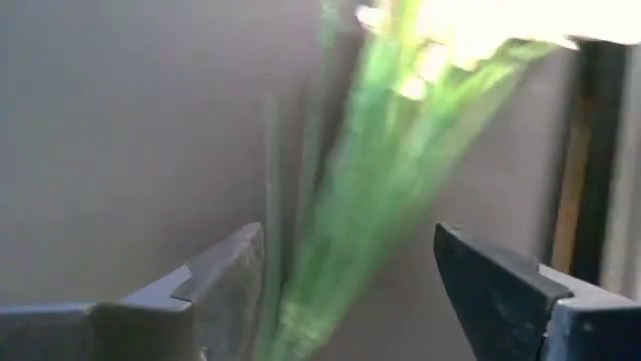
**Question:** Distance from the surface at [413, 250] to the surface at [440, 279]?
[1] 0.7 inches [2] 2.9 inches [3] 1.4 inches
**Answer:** [1]

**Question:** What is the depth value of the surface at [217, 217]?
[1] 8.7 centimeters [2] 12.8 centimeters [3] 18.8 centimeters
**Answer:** [2]

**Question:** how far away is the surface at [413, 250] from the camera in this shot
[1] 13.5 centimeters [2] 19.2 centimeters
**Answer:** [1]

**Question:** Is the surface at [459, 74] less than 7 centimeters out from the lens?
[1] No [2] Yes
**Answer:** [1]

